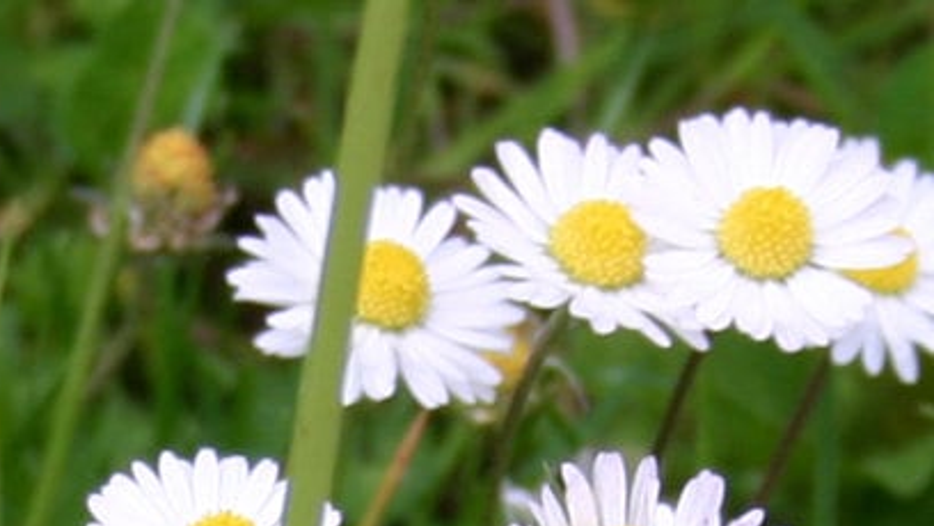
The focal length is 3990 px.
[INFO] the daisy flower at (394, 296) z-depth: 35.0 centimeters
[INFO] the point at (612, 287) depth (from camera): 34.2 centimeters
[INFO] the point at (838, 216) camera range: 34.6 centimeters
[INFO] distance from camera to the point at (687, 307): 33.8 centimeters
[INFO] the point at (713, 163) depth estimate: 34.9 centimeters
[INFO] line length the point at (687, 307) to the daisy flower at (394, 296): 2.7 centimeters
